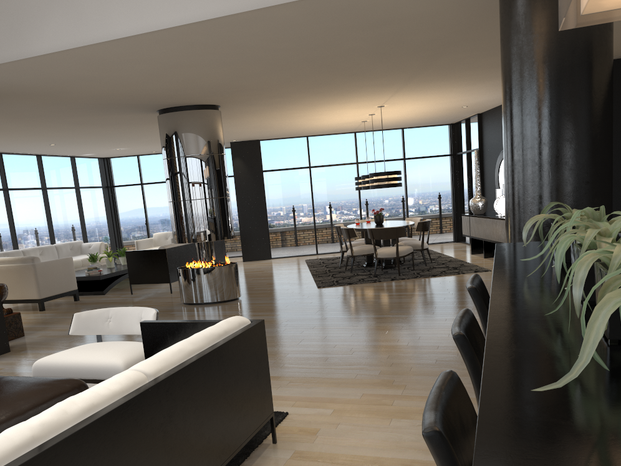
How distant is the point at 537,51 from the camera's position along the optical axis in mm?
3743

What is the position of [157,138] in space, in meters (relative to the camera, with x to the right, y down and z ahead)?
(-2.98, -1.81, 10.94)

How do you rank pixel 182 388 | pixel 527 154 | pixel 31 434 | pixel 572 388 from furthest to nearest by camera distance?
pixel 527 154 → pixel 182 388 → pixel 31 434 → pixel 572 388

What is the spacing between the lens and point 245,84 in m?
6.58

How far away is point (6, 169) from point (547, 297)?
11.7 m

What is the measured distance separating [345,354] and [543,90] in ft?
8.48

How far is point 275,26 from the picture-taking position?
449 centimetres

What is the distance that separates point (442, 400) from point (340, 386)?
291cm

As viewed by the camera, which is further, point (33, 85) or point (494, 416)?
point (33, 85)

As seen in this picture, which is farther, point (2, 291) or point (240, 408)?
point (2, 291)

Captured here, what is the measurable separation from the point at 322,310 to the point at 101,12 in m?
3.90

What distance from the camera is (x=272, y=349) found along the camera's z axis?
5.16 m

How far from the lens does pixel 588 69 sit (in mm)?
3775

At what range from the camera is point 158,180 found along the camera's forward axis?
45.7 ft

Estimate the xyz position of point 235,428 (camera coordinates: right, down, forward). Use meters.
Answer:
(-0.38, 0.97, 2.68)

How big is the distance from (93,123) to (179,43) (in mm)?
4238

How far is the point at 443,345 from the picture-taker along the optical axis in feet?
15.8

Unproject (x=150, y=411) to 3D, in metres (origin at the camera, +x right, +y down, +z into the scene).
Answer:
(-0.61, 0.68, 2.05)

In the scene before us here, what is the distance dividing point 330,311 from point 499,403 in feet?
19.1

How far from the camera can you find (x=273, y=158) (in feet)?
42.2

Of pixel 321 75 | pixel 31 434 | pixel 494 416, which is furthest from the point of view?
pixel 321 75

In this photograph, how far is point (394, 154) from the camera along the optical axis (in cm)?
1297

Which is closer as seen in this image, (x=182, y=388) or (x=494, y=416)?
(x=494, y=416)
